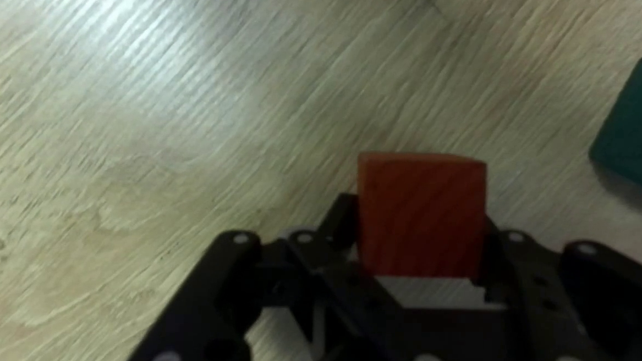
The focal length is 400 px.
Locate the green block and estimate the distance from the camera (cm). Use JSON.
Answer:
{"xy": [637, 128], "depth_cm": 16.1}

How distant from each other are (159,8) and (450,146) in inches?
4.92

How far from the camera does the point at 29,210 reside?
0.487ft

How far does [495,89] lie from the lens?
0.169 m

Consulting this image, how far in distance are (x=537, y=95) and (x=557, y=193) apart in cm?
4.4

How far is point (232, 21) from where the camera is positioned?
0.496 ft

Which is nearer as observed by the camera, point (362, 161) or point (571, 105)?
point (362, 161)

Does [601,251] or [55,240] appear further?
[55,240]

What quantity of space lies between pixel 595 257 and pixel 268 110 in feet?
0.384

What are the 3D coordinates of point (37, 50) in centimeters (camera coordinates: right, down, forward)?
(-10.1, -4.6, 14.3)

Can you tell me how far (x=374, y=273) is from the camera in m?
0.099

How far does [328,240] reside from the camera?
124 mm

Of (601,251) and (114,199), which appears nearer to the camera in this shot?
(601,251)

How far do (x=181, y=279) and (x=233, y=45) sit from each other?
0.093m

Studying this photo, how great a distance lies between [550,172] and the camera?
17.7 centimetres

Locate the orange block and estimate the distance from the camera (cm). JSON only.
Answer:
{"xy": [423, 217], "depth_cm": 13.1}

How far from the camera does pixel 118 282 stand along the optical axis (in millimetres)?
156

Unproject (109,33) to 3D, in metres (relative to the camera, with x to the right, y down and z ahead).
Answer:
(-0.077, -0.053, 0.146)

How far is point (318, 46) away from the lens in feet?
0.514
